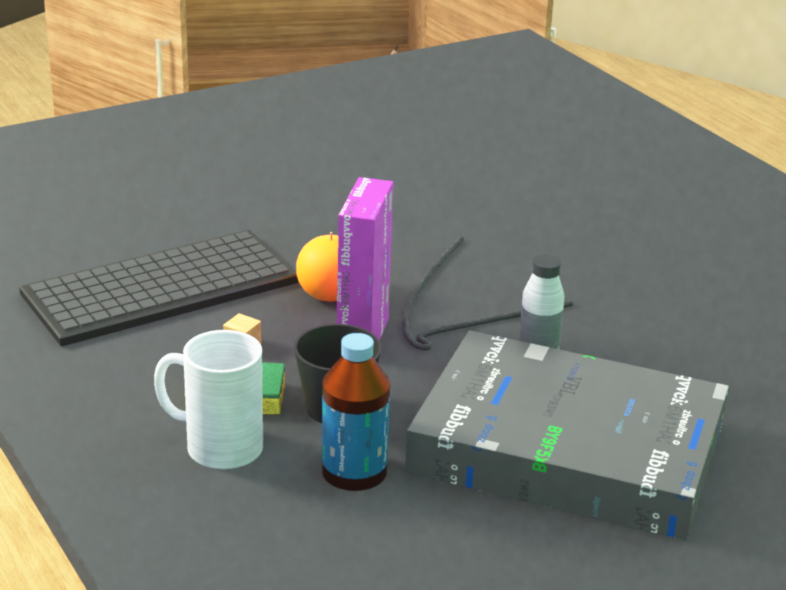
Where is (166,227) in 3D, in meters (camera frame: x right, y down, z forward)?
(-0.289, -0.087, 1.959)

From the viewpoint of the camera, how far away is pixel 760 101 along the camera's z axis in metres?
4.596

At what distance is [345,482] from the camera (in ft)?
4.904

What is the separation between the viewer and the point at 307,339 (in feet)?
5.267

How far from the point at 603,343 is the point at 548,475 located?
318 millimetres

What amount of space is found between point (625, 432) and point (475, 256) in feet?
1.531

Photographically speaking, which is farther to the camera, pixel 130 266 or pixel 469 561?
pixel 130 266

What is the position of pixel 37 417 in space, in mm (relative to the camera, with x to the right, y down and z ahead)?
(-367, 127, 1588)

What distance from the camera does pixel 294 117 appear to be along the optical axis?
7.445ft

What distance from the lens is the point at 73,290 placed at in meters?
1.782

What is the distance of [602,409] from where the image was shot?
1542mm

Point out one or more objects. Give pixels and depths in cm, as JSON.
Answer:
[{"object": "box", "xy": [365, 256], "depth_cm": 163.4}]

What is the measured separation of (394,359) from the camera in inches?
67.13

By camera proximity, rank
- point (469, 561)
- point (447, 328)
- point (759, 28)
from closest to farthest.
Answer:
1. point (469, 561)
2. point (447, 328)
3. point (759, 28)

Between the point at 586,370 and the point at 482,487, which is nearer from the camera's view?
the point at 482,487

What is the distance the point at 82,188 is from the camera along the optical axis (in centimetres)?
204.5

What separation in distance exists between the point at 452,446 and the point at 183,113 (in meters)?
0.955

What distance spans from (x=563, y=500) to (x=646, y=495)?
8.2 cm
